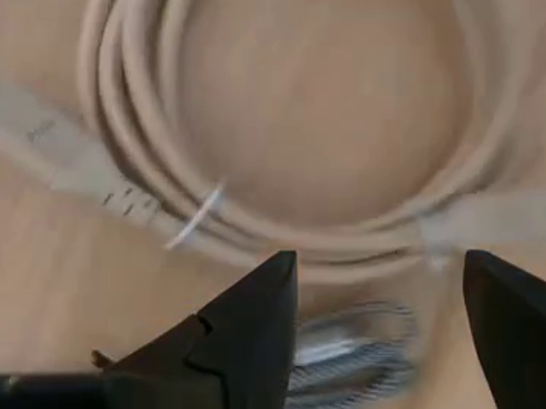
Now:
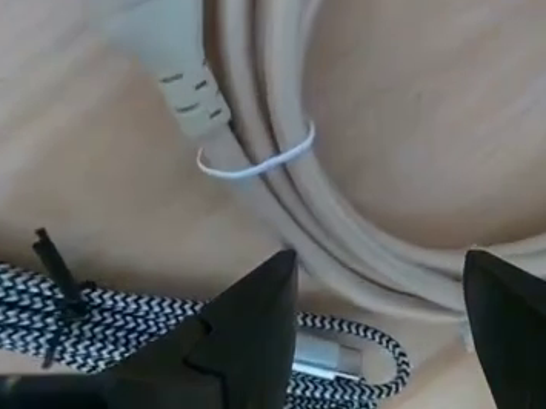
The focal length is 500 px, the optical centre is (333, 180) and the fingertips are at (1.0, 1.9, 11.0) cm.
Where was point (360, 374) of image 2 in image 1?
[374, 337]
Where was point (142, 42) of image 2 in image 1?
[80, 186]
